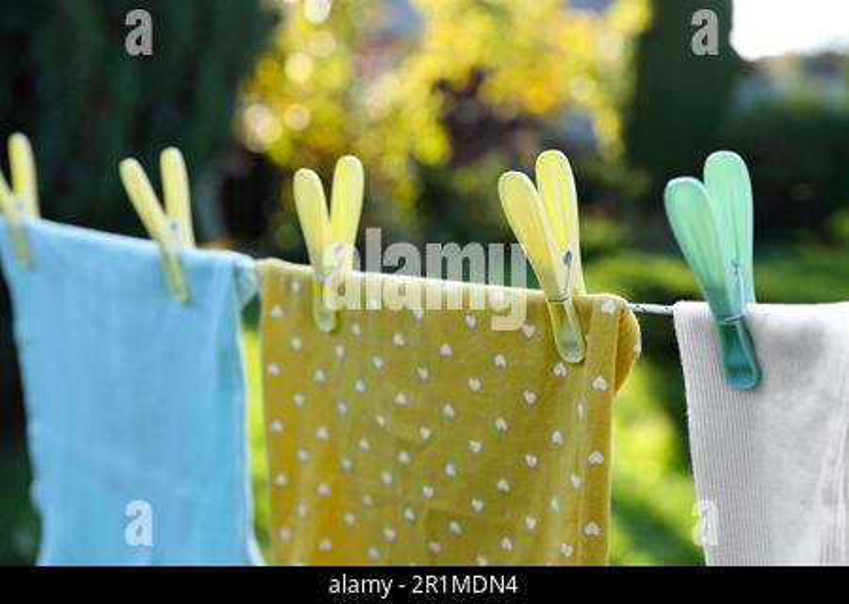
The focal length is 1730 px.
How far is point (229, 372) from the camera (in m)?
0.782
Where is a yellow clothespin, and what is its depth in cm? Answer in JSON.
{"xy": [549, 242], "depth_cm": 62.3}
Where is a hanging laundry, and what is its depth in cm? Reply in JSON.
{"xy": [436, 431], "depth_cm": 71.2}
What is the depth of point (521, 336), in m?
0.665
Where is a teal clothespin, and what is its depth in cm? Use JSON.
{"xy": [721, 253], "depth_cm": 59.5}
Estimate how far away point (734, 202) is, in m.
0.611
